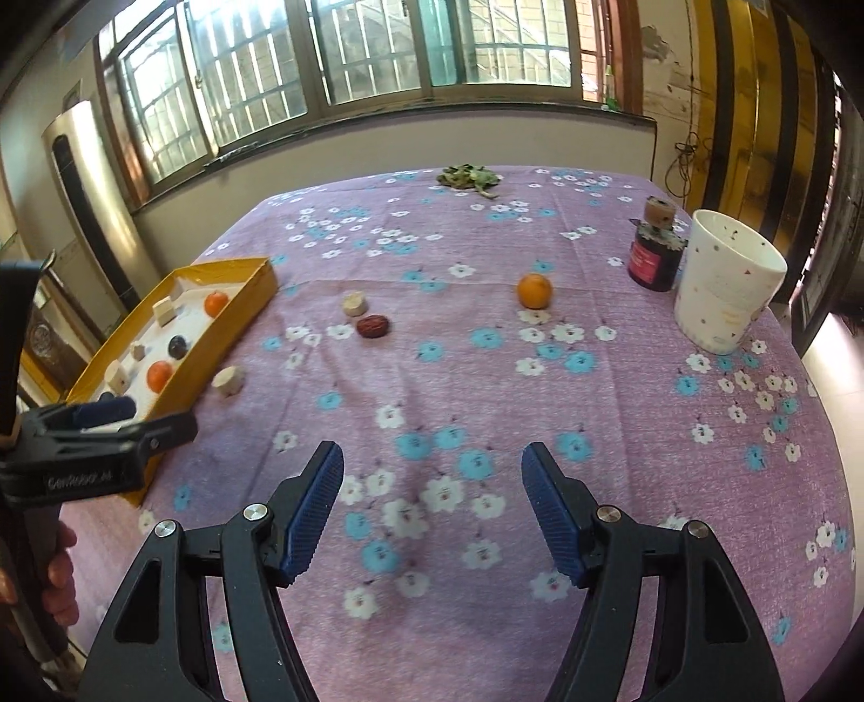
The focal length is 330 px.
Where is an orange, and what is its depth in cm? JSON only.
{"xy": [535, 288], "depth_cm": 27.0}
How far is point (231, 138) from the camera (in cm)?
124.5
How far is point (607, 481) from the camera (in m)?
0.172
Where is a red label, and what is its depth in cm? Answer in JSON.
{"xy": [643, 262], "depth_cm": 27.5}
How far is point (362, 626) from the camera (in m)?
0.134
